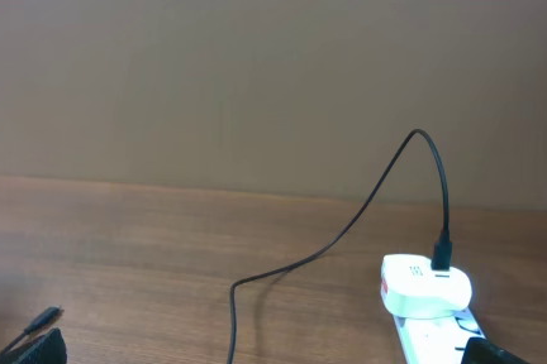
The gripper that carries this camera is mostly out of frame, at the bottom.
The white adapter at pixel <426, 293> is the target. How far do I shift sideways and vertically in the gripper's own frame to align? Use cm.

right: 13.0 cm / down: 13.0 cm

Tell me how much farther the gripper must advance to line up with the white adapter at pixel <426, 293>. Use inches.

7.9 in

